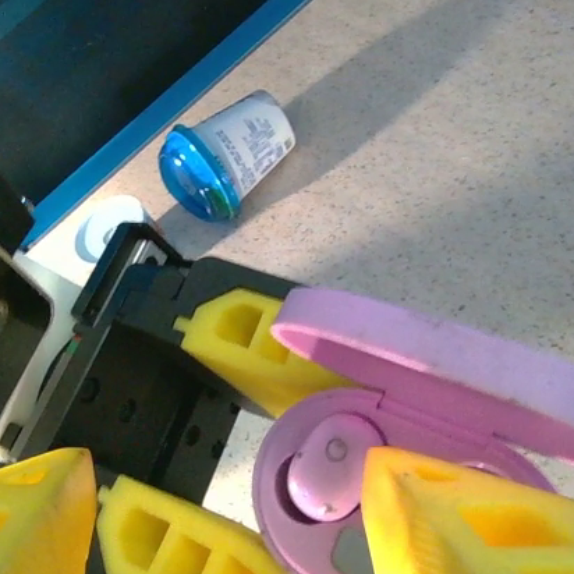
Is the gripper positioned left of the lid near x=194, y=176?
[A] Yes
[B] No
B
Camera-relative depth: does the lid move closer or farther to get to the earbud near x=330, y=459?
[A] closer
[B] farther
A
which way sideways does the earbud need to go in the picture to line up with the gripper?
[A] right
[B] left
B
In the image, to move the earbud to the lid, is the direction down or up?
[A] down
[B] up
B
